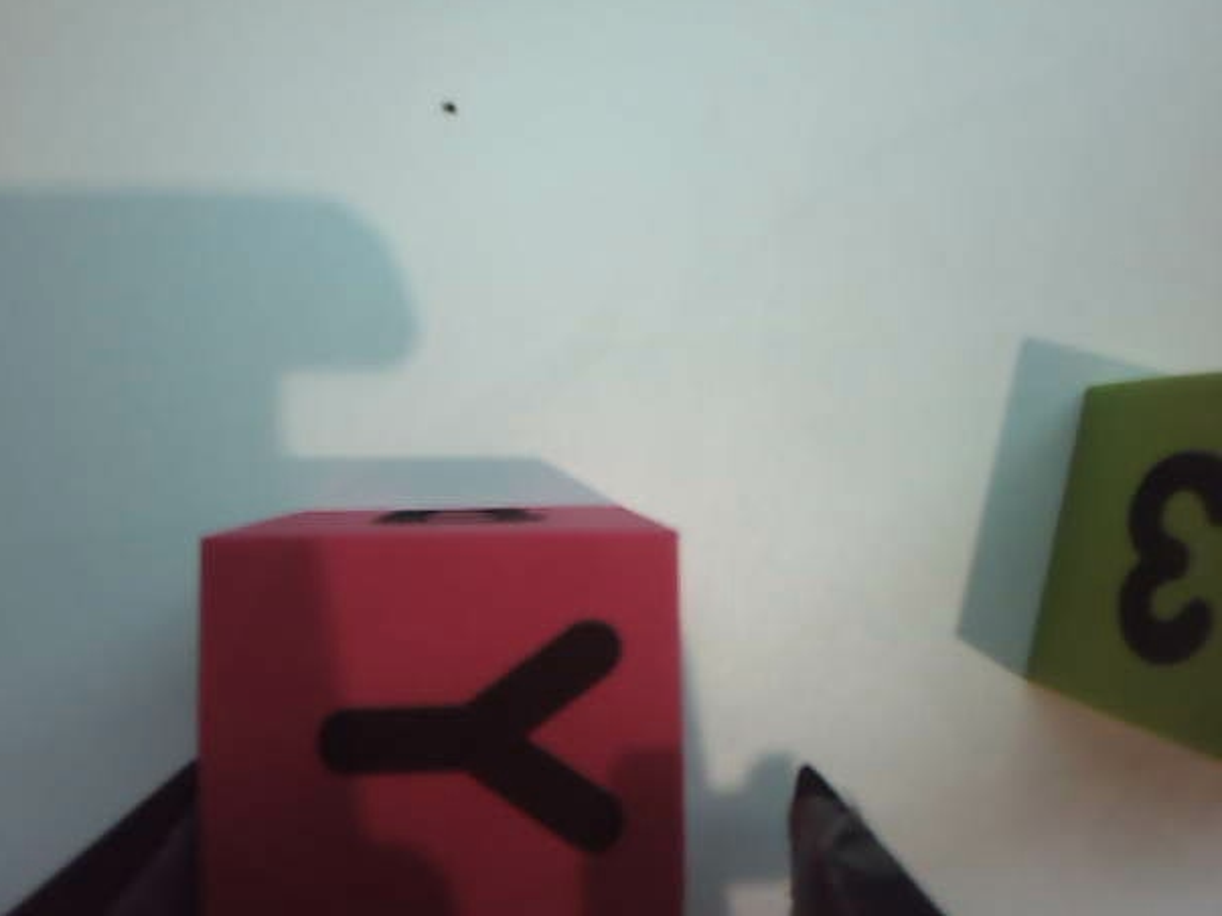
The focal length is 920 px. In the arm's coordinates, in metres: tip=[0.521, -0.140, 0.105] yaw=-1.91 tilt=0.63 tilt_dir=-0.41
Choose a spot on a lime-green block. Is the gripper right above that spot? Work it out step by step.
Lime-green block: at (1131, 562)
Going straight down, the gripper lands at: (500, 800)
Gap right in the image ≈ 0.090 m
Gap up in the image ≈ 0.025 m
Image right, in the arm's axes = (cos(yaw), sin(yaw)) = (cos(-1.91), sin(-1.91)) = (-0.333, -0.943)
Image up, in the arm's axes = (-sin(yaw), cos(yaw)) = (0.943, -0.333)
Move = gap right * image right + gap up * image up = 0.090 * (-0.333, -0.943) + 0.025 * (0.943, -0.333) = (-0.006, -0.093) m
Target = tip + move = (0.521, -0.140) + (-0.006, -0.093) = (0.515, -0.233) m
Distance to move = sqrt((-0.006)^2 + (-0.093)^2) = 0.093 m
Lined up (within 0.02 m)? 0.093 >= 0.02, so no
